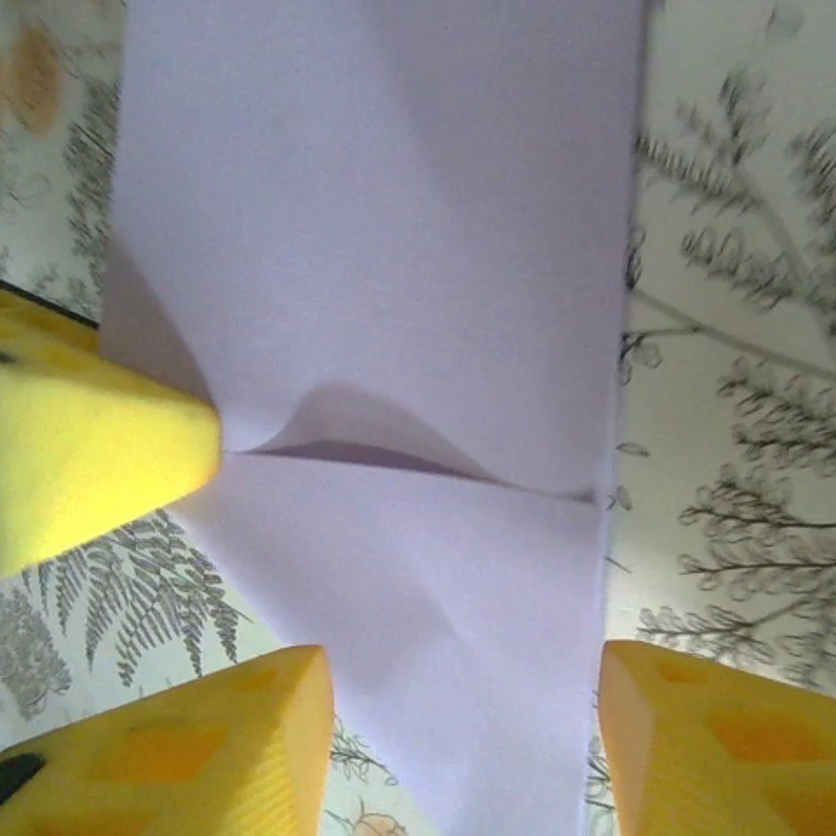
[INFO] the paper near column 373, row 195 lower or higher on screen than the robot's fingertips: higher
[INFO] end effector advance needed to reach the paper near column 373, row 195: 67mm
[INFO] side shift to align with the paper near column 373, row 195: left 17mm
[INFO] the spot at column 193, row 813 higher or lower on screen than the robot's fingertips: lower
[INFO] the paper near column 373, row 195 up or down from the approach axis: up
